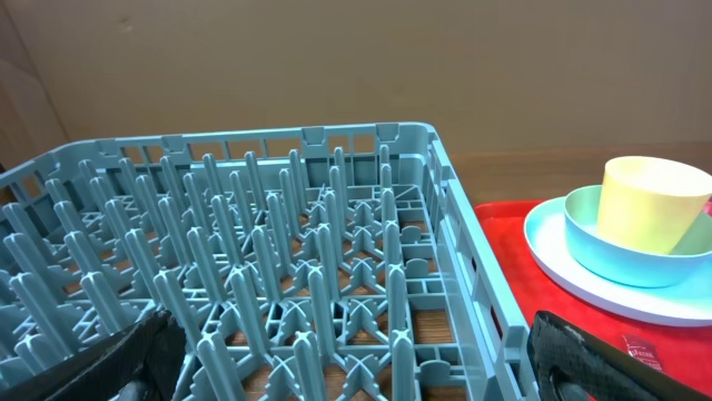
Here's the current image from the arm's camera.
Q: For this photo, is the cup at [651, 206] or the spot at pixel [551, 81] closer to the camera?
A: Should be the cup at [651, 206].
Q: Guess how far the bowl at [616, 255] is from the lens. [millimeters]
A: The bowl at [616, 255] sits about 302 millimeters away.
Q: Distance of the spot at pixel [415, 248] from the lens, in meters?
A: 0.363 meters or so.
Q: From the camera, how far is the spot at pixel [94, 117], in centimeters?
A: It's 60.6 centimeters away.
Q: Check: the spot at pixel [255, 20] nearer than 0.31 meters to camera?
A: No
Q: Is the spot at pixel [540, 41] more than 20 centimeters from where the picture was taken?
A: Yes
